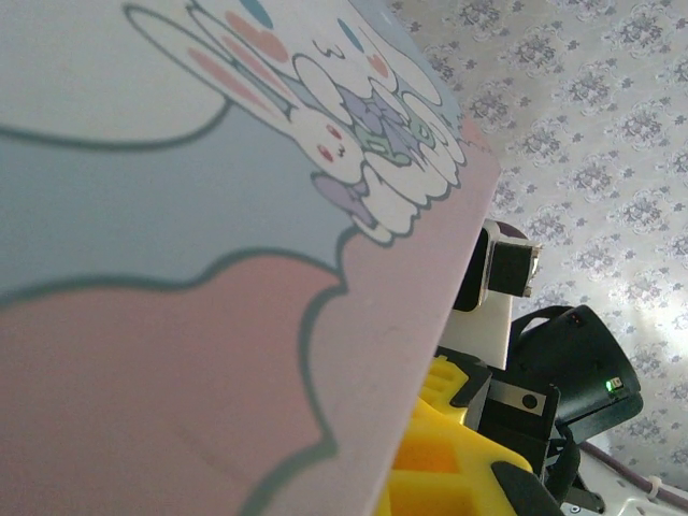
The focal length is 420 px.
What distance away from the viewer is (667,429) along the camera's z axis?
0.661 metres

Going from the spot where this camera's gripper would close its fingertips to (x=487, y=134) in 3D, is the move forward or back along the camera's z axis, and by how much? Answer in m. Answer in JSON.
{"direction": "forward", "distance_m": 0.477}

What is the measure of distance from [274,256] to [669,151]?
0.688 metres

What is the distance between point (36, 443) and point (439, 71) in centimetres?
60.5

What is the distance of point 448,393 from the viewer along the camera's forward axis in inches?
5.57

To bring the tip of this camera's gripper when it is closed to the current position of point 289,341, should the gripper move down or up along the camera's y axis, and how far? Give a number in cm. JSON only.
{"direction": "up", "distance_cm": 2.5}

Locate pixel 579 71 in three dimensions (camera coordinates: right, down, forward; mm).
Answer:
(301, -244, 545)

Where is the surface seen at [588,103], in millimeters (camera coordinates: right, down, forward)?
(317, -205, 553)

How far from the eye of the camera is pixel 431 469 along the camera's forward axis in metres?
0.071

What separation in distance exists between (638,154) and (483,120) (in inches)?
8.47

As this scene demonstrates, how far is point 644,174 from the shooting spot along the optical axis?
57.1 cm

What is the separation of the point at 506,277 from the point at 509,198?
437mm

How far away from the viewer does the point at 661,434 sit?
26.13 inches

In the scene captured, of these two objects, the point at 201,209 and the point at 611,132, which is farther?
the point at 611,132

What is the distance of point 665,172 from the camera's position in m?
0.568

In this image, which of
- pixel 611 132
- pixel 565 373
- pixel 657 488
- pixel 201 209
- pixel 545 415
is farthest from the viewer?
pixel 611 132

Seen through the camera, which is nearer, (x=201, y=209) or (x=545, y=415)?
(x=201, y=209)

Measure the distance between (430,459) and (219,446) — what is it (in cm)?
4.4

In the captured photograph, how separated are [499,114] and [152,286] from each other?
599mm

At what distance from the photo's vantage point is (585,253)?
1.971 feet

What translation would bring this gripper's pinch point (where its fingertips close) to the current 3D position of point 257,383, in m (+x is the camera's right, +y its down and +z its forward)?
(-0.011, -0.022, -0.048)

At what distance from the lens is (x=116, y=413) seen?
3.5 cm

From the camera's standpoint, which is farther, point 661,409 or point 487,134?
point 661,409

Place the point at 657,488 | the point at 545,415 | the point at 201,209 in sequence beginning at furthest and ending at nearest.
the point at 657,488, the point at 545,415, the point at 201,209

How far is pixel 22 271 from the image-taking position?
3.6 cm

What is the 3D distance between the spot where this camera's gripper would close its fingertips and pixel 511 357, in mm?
184

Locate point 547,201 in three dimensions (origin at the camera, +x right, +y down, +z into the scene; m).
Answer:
(0.277, -0.080, 0.587)
